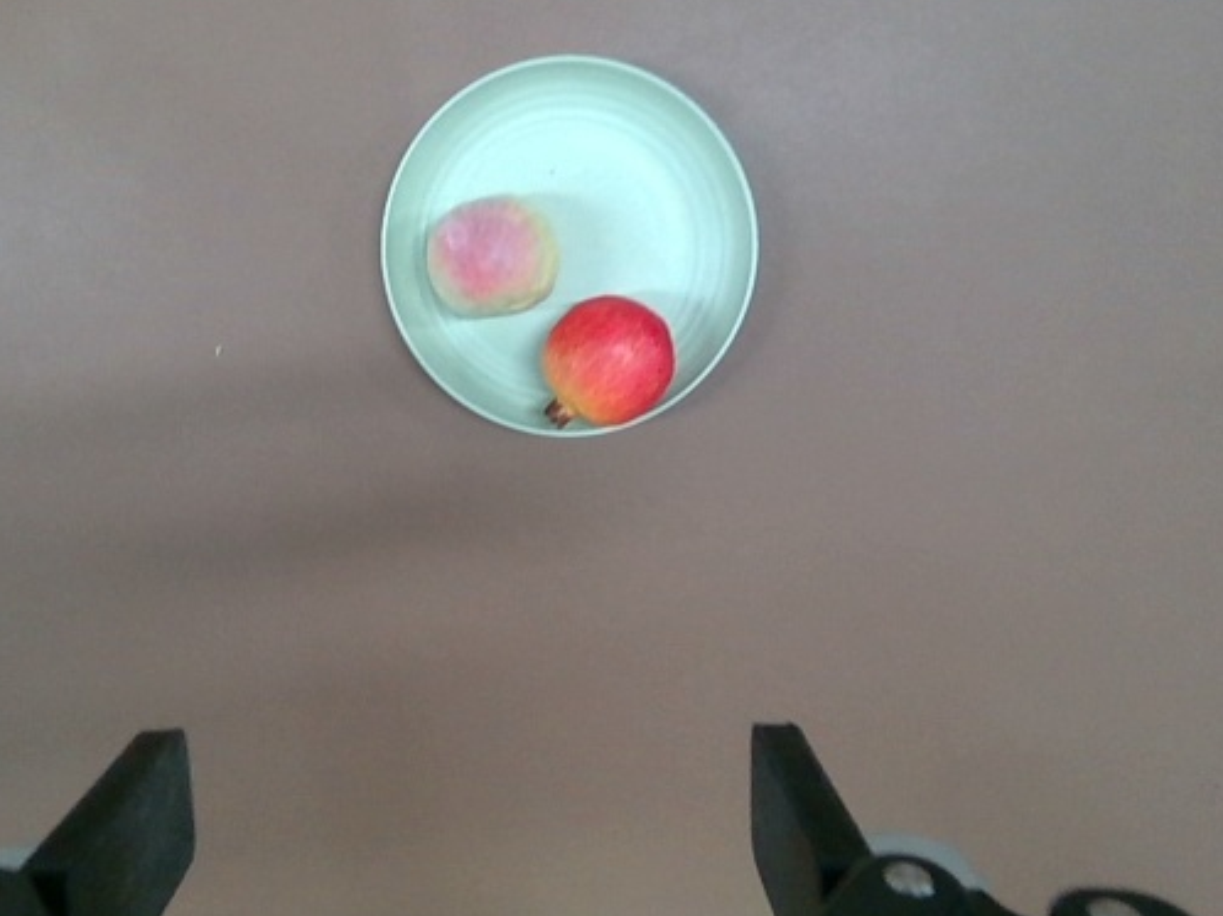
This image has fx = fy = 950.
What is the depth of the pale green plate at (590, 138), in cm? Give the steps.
True span ≈ 22.7 cm
Edges: (381, 246), (757, 246)
Span in the image = 757 - 381 = 376 px
Depth = focal length · true span / span in the image = 950 · 22.7 / 376 = 57.4 cm
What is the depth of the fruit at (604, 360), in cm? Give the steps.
True span ≈ 7.6 cm
Edges: (541, 360), (674, 360)
Span in the image = 674 - 541 = 133 px
Depth = focal length · true span / span in the image = 950 · 7.6 / 133 = 54.3 cm
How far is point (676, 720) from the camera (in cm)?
64.4
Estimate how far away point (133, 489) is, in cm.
64.3
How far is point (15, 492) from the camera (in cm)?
65.0
